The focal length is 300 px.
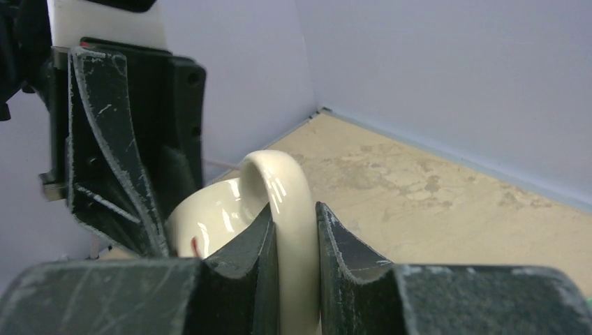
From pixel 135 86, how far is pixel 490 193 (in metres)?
0.566

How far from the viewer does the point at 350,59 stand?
2.370ft

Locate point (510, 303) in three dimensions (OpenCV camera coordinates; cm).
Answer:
(2.3, 1.5, 3.3)

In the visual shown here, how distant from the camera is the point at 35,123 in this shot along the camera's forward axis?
0.526 m

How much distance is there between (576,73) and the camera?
0.409 metres

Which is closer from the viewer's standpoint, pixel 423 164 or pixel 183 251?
pixel 183 251

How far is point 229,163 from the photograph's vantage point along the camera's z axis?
810 mm

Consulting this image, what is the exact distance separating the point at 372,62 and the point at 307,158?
10.30 inches

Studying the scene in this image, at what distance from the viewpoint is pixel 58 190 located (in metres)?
0.174

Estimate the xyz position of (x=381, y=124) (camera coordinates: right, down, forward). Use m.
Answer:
(0.200, -0.118, 0.759)

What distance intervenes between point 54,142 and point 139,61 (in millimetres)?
65

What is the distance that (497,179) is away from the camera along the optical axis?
553 millimetres

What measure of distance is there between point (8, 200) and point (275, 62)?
622 mm

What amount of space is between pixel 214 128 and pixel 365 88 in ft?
1.256

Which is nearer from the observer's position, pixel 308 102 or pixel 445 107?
pixel 445 107

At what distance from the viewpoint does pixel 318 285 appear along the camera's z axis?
0.391ft

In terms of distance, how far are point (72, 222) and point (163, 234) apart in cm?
63.2

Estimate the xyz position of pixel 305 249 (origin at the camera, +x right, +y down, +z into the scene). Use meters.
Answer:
(0.001, 0.029, 0.115)

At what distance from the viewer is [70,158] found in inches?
6.31

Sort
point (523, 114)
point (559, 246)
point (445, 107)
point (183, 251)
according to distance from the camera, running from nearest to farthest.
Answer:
1. point (183, 251)
2. point (559, 246)
3. point (523, 114)
4. point (445, 107)

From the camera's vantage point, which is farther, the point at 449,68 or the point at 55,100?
the point at 449,68

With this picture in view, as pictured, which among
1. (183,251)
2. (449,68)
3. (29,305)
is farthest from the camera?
(449,68)

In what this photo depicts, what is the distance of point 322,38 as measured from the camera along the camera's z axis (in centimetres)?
75.5
